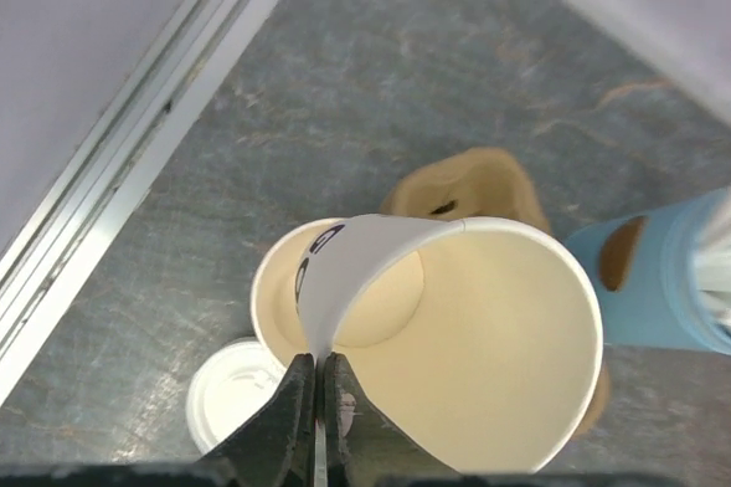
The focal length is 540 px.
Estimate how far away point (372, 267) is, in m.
0.135
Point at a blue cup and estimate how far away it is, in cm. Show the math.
Position in the image: (653, 311)
Opposite edges: (643, 212), (667, 347)
Apparent span = sqrt((667 - 643)^2 + (347 - 212)^2) = 137 px
Physical span ≈ 9.4 cm
Depth = focal length * physical span / apparent span = 540 * 9.4 / 137 = 37.1 cm
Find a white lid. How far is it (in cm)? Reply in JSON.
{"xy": [236, 379], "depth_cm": 37.6}
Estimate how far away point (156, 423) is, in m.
0.421
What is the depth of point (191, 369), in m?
0.424
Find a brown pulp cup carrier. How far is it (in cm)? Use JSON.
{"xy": [470, 185], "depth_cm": 38.5}
